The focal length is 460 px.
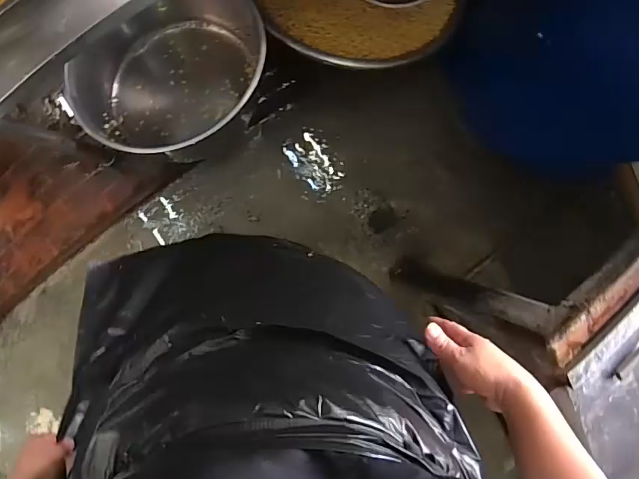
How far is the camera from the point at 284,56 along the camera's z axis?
1.361m

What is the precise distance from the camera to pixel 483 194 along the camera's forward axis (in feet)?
4.605

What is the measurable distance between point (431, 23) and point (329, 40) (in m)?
0.258

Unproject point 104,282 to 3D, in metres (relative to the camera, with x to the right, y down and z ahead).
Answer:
(-0.424, 0.076, 0.838)

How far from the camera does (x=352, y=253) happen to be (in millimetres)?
1355

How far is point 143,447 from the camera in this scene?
29.5cm

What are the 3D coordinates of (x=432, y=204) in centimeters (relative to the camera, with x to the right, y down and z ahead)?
(35.3, -11.5, 140.6)

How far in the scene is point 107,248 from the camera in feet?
4.174

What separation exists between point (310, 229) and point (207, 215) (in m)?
0.303

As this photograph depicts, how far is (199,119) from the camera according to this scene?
1.138 metres

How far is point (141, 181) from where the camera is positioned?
1191mm

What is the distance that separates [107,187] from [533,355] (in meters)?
1.089

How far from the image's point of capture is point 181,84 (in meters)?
1.138

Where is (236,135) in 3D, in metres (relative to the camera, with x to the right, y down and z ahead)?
(-0.240, -0.312, 1.327)

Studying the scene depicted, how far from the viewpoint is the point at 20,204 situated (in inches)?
42.88
